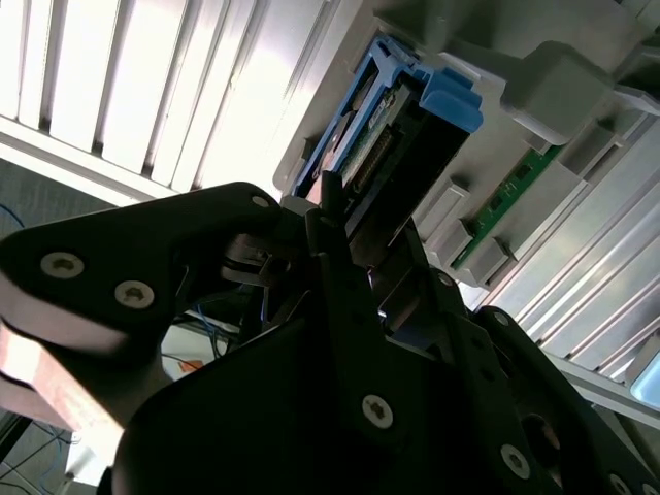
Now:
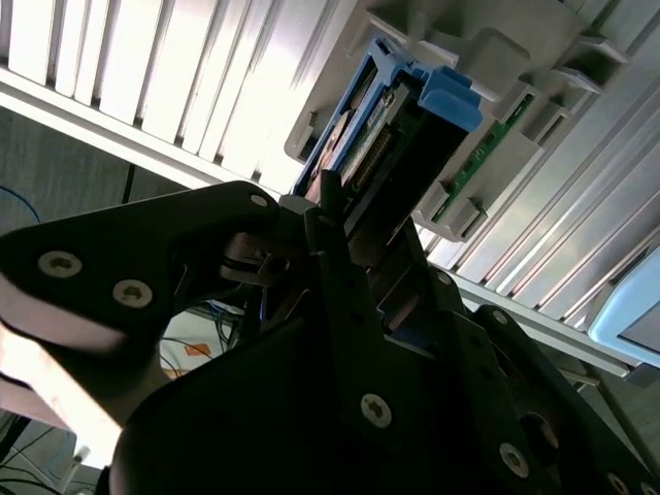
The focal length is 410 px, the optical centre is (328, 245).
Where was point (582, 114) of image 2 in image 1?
[634, 141]
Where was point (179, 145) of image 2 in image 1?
[148, 176]
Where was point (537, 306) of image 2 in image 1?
[569, 355]
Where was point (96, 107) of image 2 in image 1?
[47, 131]
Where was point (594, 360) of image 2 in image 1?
[630, 412]
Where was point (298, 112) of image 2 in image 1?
[292, 135]
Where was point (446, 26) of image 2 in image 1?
[472, 34]
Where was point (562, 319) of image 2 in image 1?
[597, 369]
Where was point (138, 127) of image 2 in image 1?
[98, 154]
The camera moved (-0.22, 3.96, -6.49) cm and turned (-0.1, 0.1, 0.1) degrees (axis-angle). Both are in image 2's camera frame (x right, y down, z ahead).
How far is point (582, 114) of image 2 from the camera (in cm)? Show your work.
Same point in image 1: (634, 141)
Lens distortion: small
Corrected for the turn = (634, 141) rotated by (0.1, -0.1, -0.1) degrees = (633, 140)
Parallax in x = 633 - 582 = 51 px
Pixels from centre = 633 - 328 = 305 px
Depth = (focal length * move right - pixels from centre * move ahead) / parallax = (410 * (-0.22) - 305 * (-6.49)) / 51 = (-90.2 - (-1979.45)) / 51 = 1889.25 / 51 = 37.0 cm
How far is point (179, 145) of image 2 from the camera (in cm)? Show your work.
Same point in image 1: (148, 176)
Lens distortion: small
Corrected for the turn = (148, 176) rotated by (0.1, -0.1, -0.1) degrees = (147, 176)
Parallax in x = 147 - 179 = -32 px
Pixels from centre = 147 - 328 = -181 px
Depth = (focal length * move right - pixels from centre * move ahead) / parallax = (410 * (-0.22) - (-181) * (-6.49)) / (-32) = (-90.2 - 1174.69) / (-32) = -1264.89 / (-32) = 39.5 cm
